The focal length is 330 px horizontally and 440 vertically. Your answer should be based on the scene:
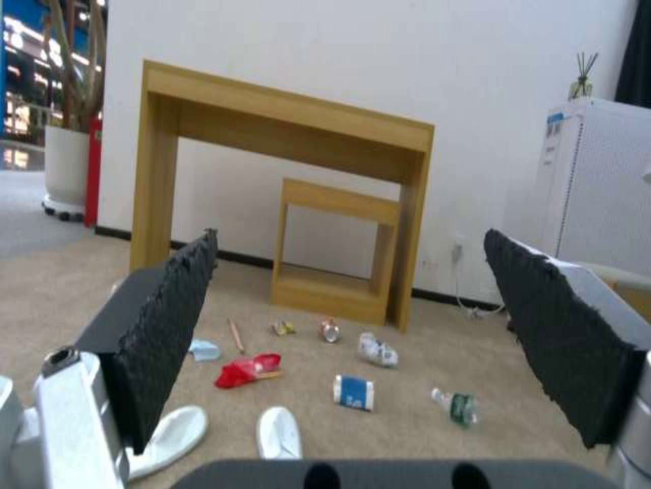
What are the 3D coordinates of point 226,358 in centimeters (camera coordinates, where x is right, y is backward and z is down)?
(-33.2, -107.4, 28.6)

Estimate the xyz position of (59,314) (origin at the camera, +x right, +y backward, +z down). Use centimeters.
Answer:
(-92.2, -111.1, 18.4)

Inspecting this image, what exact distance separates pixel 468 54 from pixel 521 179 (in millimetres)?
719

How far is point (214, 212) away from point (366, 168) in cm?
100.5

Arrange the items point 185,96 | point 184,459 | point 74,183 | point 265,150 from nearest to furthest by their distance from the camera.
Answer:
point 184,459, point 185,96, point 265,150, point 74,183

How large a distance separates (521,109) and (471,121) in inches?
13.50

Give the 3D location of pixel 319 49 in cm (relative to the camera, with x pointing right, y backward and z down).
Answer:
(-4.4, -200.7, -90.5)

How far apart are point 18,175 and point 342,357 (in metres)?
4.188

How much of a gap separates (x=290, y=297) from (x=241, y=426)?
778mm

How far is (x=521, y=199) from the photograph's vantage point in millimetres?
2194

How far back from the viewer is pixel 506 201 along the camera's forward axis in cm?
219.1

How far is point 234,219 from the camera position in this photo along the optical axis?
211.6cm

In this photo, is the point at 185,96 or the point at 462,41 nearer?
the point at 185,96

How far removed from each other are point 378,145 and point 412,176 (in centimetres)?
26.1

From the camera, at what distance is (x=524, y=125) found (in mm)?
2133

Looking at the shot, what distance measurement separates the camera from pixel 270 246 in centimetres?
214.2

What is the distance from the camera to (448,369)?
132.7 cm

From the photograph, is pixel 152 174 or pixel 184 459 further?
pixel 152 174

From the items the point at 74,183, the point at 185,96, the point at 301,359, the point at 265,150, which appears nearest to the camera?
the point at 301,359

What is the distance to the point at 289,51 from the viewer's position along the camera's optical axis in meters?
2.002

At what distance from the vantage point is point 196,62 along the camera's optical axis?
1990 millimetres

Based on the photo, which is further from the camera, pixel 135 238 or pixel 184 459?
pixel 135 238

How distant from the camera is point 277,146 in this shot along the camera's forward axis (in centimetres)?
179.3
